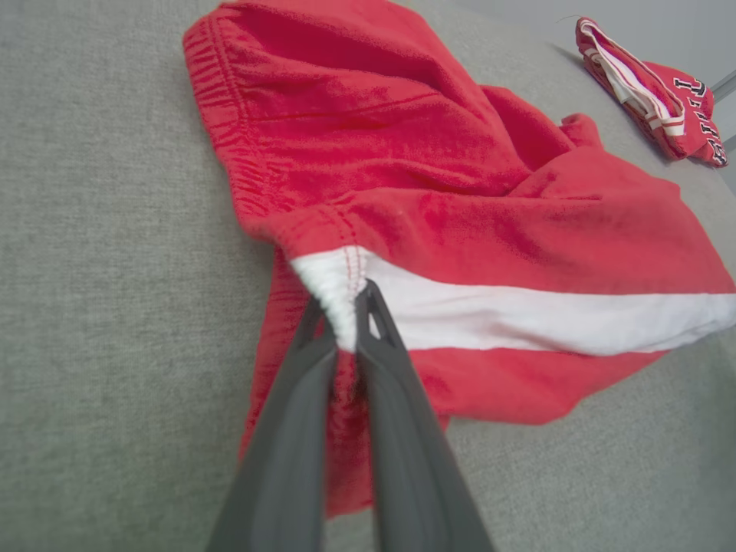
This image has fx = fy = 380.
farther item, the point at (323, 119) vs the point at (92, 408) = The point at (323, 119).
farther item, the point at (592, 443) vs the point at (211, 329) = The point at (592, 443).
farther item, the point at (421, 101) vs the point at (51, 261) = The point at (421, 101).
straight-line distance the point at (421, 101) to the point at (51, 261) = 14.6 centimeters.
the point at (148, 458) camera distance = 10.3 centimeters.
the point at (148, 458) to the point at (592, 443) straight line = 18.5 centimeters.
